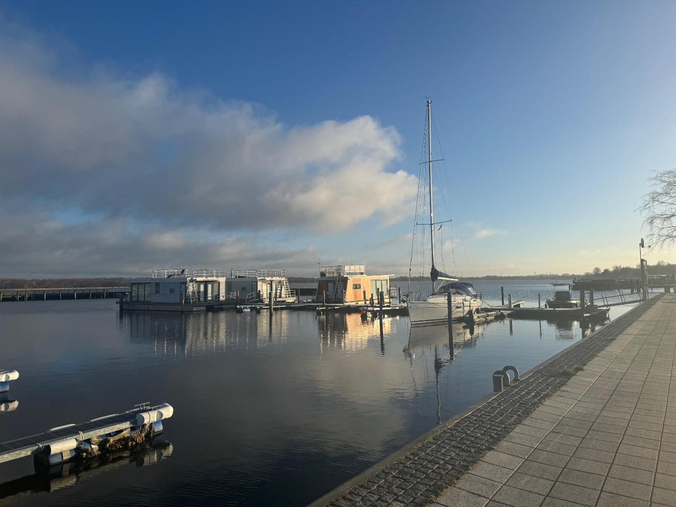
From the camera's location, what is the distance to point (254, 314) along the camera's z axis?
151 feet

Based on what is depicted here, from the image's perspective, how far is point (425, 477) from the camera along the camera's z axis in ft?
19.8

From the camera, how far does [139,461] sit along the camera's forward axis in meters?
9.60

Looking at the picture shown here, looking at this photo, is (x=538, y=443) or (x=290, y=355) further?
(x=290, y=355)

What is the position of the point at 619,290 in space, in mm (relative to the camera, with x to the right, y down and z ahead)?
(41436, 5394, 63156)

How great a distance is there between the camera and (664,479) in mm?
5707

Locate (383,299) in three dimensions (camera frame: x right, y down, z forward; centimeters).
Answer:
(569, 578, 5338)

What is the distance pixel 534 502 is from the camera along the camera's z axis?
5227 mm

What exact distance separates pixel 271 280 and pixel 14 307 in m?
40.2

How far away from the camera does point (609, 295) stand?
7156 centimetres

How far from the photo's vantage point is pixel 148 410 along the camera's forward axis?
11.4 metres

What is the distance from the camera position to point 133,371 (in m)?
18.9

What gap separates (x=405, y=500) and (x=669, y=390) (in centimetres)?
812

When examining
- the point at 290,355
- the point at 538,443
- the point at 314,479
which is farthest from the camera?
the point at 290,355

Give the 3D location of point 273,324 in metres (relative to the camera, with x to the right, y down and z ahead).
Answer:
(-5.60, 6.15, 37.12)

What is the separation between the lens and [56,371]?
19406 mm

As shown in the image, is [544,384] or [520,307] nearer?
[544,384]

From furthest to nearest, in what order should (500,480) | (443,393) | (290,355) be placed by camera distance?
(290,355)
(443,393)
(500,480)

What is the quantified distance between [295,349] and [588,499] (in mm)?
19826

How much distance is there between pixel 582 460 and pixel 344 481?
4.25 meters

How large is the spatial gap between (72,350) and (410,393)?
2089cm

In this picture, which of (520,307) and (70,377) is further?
(520,307)

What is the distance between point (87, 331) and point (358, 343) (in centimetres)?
2302
